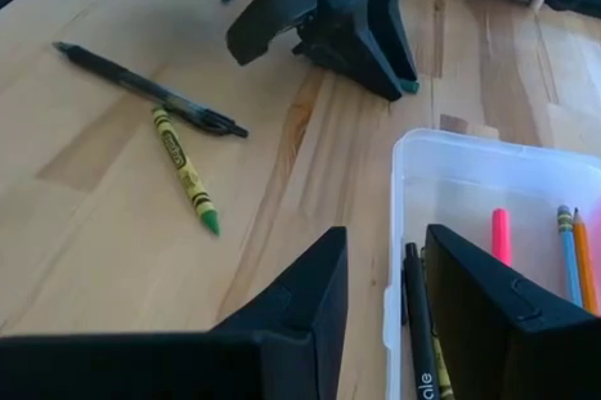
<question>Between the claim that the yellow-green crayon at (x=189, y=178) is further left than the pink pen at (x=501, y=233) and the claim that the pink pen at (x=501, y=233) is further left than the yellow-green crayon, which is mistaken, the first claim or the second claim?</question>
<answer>The second claim</answer>
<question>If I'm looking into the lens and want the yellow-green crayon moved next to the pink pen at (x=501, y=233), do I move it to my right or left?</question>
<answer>Left</answer>
